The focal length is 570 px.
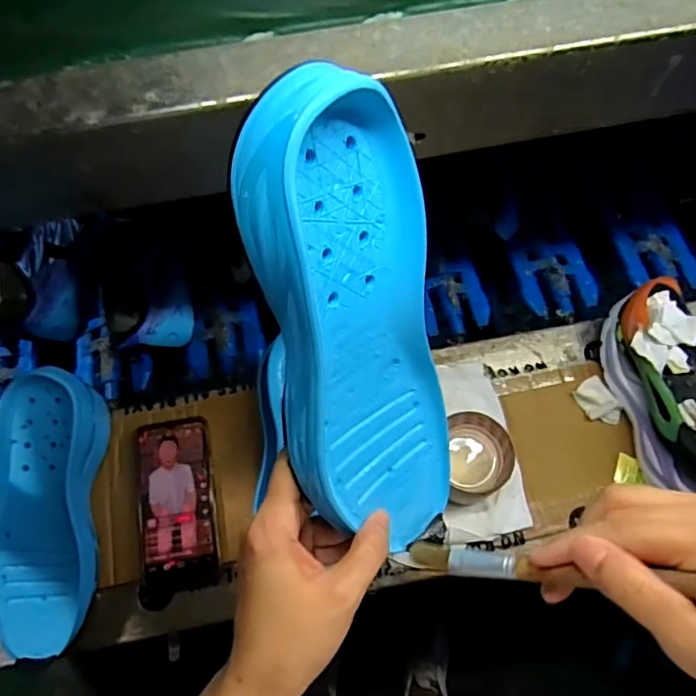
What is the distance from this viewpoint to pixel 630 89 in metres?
0.356

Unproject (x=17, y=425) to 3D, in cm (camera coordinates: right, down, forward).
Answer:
(-31.6, 7.4, 54.1)

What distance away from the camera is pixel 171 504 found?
1.886 feet

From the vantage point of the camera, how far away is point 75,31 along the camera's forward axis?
1.007 ft

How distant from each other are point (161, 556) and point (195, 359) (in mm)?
233

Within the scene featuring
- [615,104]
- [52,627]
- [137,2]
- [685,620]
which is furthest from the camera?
[52,627]

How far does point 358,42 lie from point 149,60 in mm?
112

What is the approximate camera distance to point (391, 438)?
12.82 inches

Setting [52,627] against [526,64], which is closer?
[526,64]

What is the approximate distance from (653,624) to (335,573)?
142 millimetres

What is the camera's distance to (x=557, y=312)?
70.7 centimetres

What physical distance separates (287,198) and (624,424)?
0.529 meters

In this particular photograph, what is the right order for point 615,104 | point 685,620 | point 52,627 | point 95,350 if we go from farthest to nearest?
point 95,350
point 52,627
point 615,104
point 685,620

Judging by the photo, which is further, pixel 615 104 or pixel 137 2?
pixel 615 104

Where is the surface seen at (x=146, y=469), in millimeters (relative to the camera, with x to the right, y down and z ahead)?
(-208, 126, 586)

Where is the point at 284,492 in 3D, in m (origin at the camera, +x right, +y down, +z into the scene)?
(-0.032, 0.074, 0.290)

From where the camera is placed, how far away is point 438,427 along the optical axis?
0.341 meters

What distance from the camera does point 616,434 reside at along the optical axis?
0.616 metres

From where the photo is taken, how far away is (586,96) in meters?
0.348

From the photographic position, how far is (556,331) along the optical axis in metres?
0.664

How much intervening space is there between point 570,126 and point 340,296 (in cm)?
22.1

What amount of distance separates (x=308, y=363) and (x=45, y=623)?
44.5 cm

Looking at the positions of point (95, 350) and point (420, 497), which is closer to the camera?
point (420, 497)
